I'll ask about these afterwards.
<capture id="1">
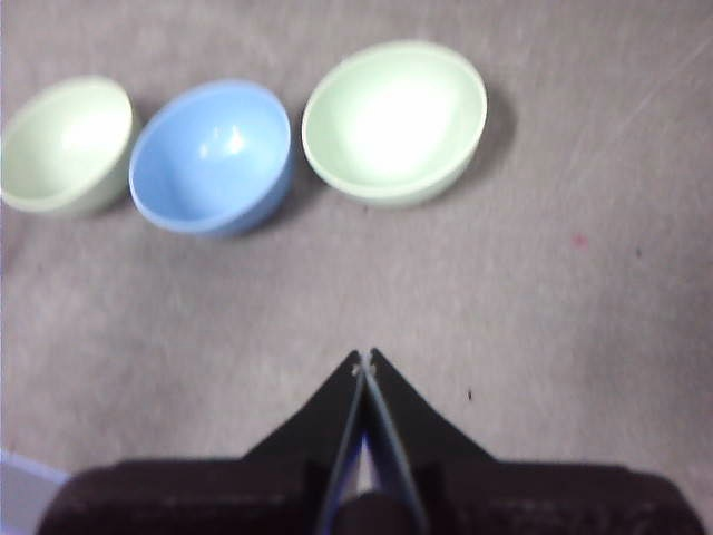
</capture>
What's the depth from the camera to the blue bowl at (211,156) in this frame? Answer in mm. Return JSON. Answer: {"answer_mm": 445}
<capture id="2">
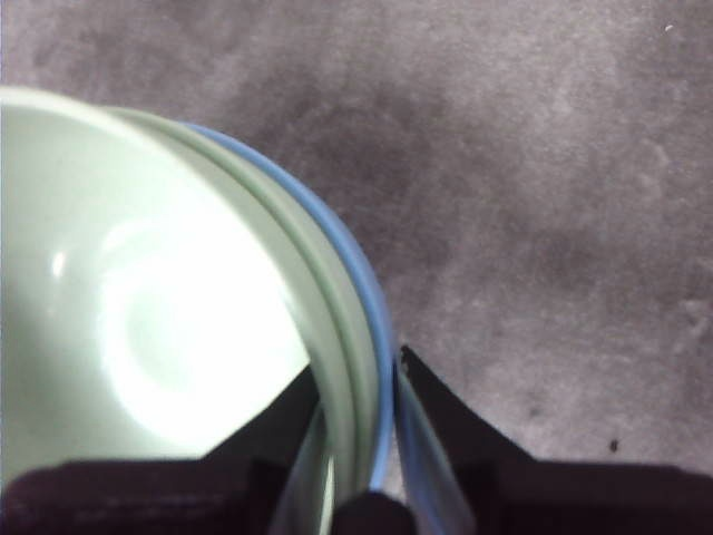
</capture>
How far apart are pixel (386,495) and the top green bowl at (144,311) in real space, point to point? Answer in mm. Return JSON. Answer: {"answer_mm": 124}
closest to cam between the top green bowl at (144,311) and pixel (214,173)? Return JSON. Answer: {"answer": "pixel (214,173)"}
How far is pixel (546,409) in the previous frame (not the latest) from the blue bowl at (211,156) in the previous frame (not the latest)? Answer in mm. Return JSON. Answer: {"answer_mm": 338}
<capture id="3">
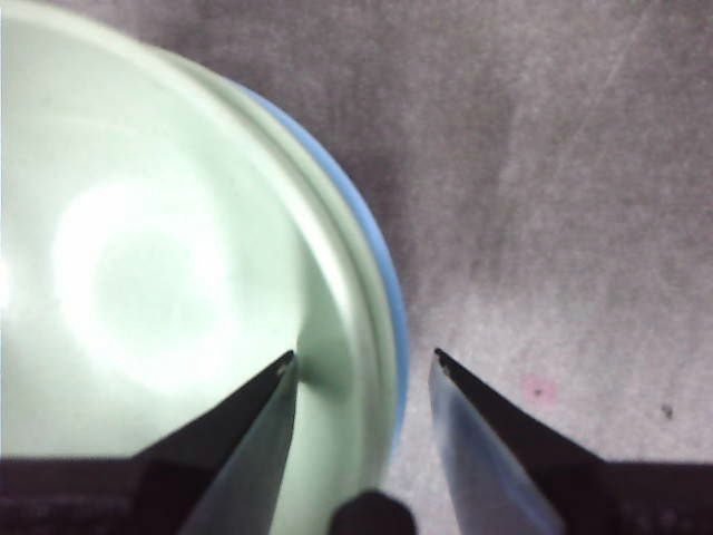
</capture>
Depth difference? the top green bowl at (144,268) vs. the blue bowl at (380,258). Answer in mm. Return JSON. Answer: {"answer_mm": 27}
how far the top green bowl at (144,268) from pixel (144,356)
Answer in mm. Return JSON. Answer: {"answer_mm": 26}
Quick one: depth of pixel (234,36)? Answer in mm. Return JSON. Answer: {"answer_mm": 166}
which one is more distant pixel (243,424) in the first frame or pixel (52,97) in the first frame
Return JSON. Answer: {"answer": "pixel (52,97) in the first frame"}
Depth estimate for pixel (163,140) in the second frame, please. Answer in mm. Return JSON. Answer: {"answer_mm": 100}
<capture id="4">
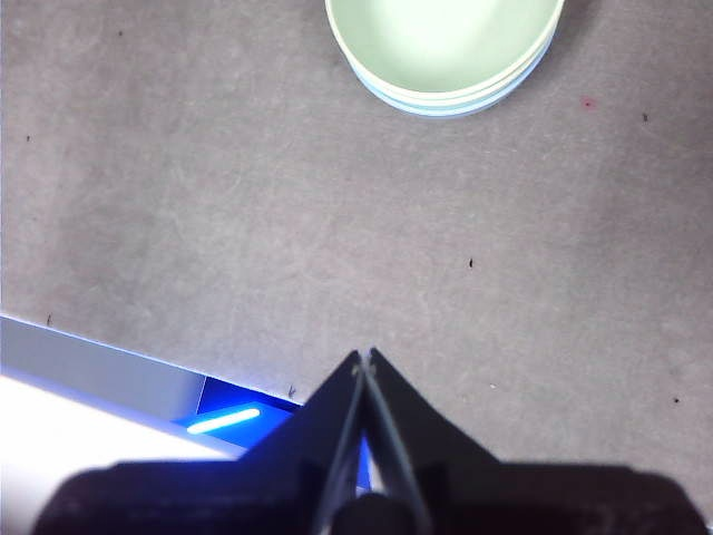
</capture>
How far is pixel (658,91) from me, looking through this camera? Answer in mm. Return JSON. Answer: {"answer_mm": 335}
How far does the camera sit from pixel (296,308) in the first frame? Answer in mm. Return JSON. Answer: {"answer_mm": 380}
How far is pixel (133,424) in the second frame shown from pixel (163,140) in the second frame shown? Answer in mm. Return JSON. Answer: {"answer_mm": 104}
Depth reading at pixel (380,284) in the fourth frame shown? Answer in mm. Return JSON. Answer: {"answer_mm": 367}
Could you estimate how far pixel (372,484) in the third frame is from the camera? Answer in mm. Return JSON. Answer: {"answer_mm": 101}
